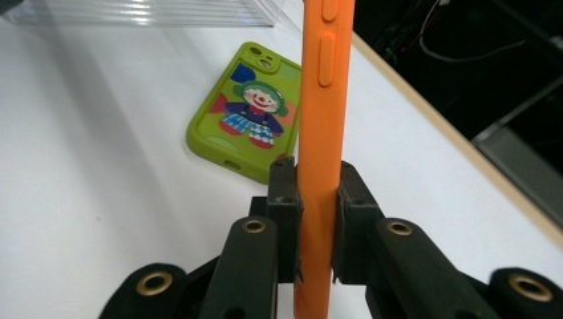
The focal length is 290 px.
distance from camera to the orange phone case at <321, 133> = 7.4 cm
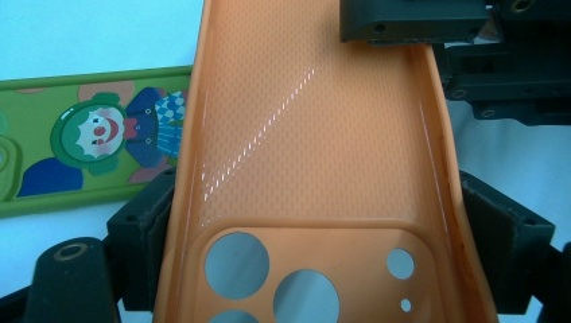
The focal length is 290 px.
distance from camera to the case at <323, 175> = 7.8 cm
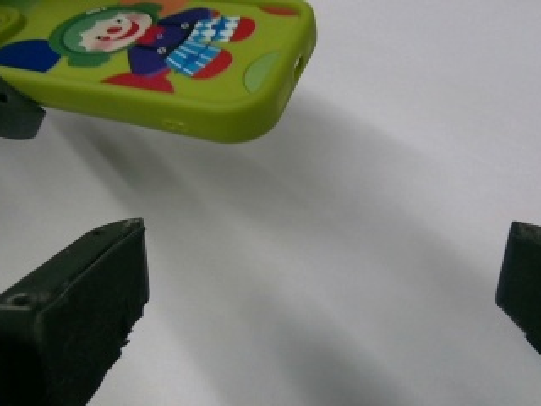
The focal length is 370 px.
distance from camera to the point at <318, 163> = 20.8 cm
